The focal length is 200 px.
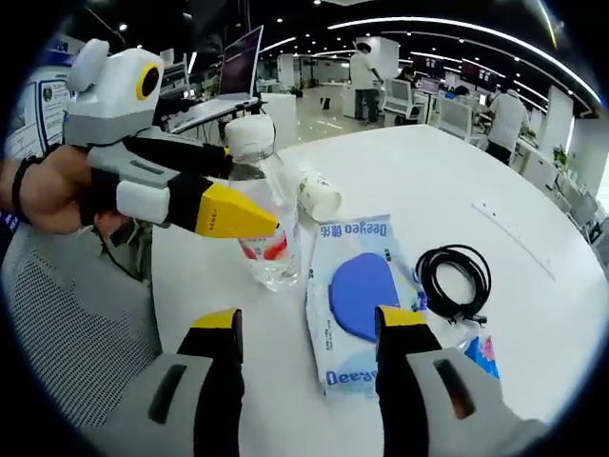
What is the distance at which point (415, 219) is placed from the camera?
293 millimetres

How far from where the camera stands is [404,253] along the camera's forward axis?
0.790 ft

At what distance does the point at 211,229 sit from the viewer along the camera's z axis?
99mm

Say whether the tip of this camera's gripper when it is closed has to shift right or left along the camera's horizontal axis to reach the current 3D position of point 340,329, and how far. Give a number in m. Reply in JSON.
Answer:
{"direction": "right", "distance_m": 0.020}

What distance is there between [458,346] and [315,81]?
20.541 feet

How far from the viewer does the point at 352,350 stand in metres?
0.16

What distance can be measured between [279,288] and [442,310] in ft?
0.61

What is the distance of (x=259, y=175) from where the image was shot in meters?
0.12

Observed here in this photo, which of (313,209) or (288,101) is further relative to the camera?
(288,101)

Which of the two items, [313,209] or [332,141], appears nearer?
[313,209]

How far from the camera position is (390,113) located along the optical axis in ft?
8.03

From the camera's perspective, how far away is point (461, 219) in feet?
0.94

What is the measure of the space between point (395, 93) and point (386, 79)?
0.27m

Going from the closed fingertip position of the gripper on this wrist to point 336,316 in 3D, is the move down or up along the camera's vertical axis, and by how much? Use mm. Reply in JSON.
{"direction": "down", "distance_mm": 34}

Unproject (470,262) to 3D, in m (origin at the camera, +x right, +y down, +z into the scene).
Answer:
(0.225, 0.051, 0.208)

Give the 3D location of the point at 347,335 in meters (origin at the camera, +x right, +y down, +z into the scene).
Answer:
(0.038, 0.105, 0.169)

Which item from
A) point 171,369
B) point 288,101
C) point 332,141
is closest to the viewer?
point 171,369

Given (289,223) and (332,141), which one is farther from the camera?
(332,141)

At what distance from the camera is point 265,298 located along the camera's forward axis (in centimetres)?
20.9

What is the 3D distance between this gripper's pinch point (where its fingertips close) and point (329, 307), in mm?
72

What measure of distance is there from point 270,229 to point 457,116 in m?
2.48

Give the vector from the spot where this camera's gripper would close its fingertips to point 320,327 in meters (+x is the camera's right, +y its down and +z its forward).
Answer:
(0.001, 0.042, 0.045)

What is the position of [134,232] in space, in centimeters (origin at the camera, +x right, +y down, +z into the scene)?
(-137.3, 5.9, 115.9)

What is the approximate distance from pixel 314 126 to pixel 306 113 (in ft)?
3.50

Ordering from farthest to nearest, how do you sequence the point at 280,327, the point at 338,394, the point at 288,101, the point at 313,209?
the point at 288,101, the point at 313,209, the point at 280,327, the point at 338,394

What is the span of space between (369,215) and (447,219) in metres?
0.15

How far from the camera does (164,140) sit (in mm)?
123
